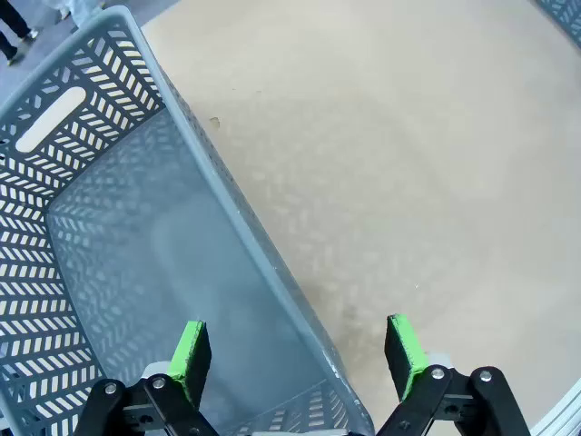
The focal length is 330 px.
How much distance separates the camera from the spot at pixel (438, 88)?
Approximately 10.3 in.

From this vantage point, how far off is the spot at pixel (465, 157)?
Roughly 9.8 in from the viewpoint.

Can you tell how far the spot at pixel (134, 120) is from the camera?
About 11.0 in.

